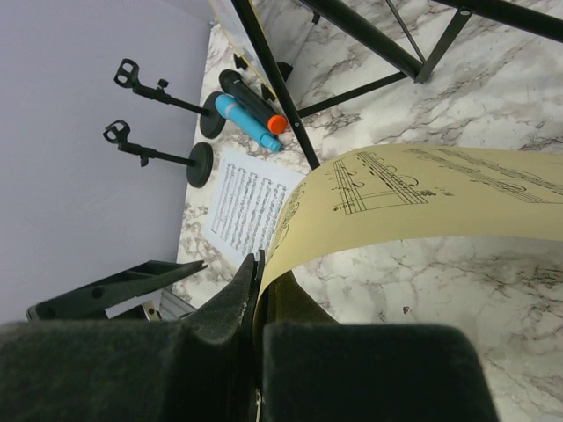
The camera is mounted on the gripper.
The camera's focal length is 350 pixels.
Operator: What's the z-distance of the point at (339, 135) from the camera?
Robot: Its depth is about 50.4cm.
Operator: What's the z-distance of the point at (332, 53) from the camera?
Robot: Its depth is about 53.7cm.
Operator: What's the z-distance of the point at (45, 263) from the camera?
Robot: Its depth is about 76.0cm.
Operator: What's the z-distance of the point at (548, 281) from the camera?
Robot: Its depth is about 29.4cm.
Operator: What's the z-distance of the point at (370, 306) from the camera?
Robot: Its depth is about 42.8cm.
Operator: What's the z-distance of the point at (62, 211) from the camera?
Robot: Its depth is about 77.5cm.
